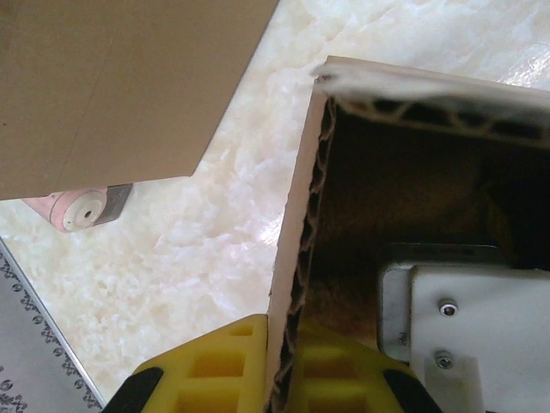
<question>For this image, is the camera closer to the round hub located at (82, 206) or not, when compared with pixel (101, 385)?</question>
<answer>Yes</answer>
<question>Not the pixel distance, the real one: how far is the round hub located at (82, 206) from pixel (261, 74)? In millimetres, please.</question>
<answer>Approx. 213 mm</answer>
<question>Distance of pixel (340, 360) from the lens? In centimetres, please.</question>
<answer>Approx. 7.1 cm</answer>
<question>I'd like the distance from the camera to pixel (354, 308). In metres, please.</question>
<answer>Approx. 0.159 m</answer>
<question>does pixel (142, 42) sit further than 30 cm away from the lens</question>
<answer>No</answer>
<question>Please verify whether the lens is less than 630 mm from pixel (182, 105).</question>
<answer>Yes</answer>
